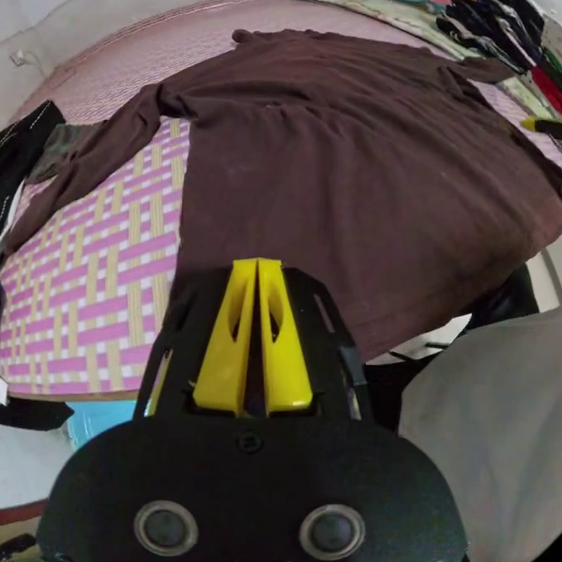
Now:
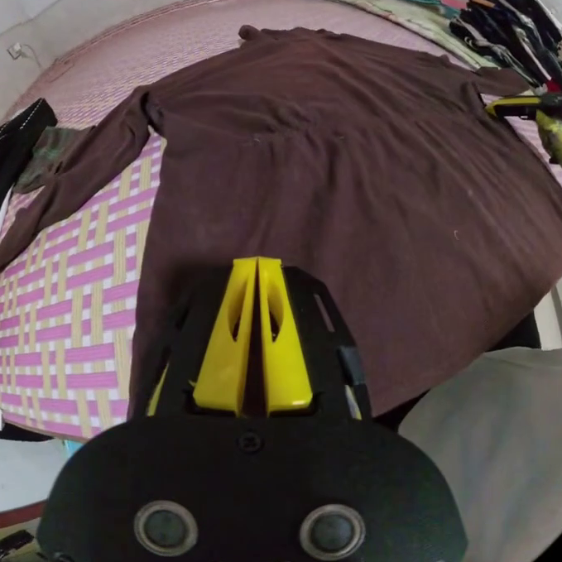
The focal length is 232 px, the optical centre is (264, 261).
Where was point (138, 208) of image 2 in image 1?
[151, 182]
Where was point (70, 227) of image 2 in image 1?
[86, 204]
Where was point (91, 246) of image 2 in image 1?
[107, 217]
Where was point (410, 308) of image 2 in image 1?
[397, 249]
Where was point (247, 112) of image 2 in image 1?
[246, 101]
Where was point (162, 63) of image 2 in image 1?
[165, 65]
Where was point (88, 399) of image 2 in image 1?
[98, 352]
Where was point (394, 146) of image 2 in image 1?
[377, 123]
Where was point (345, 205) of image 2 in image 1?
[333, 169]
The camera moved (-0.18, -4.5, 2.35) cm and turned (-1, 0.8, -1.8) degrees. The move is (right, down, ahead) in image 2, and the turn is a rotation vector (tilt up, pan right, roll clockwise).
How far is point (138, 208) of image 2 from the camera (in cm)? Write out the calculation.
Match in image 1: (151, 182)
Lens distortion: too large to triangulate
Estimated depth ≈ 21.5 cm
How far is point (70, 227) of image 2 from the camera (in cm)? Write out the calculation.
Match in image 1: (86, 204)
Lens distortion: too large to triangulate
Estimated depth ≈ 21.9 cm
